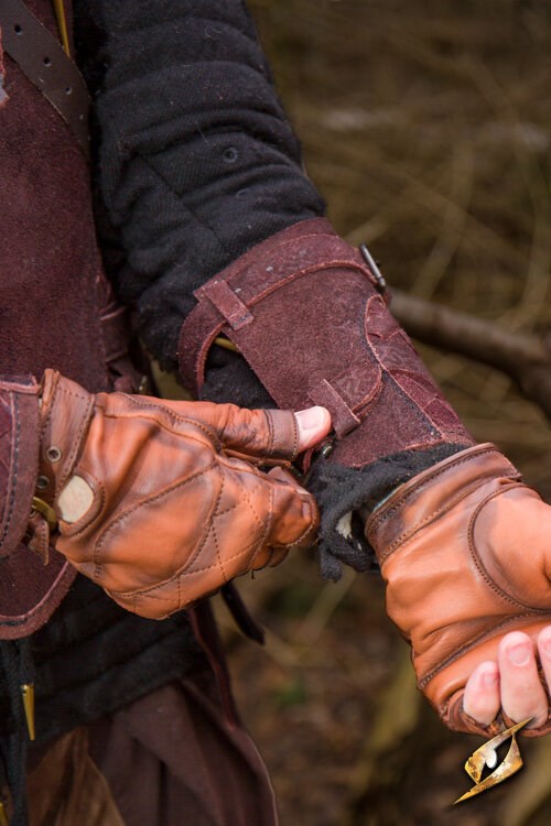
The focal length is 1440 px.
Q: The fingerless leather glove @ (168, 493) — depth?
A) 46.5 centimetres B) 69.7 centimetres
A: B
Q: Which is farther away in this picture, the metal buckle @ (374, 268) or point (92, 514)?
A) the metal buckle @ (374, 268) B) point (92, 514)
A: A
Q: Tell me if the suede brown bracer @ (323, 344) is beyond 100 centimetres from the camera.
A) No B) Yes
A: A
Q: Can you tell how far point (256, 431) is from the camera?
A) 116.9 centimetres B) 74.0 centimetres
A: B
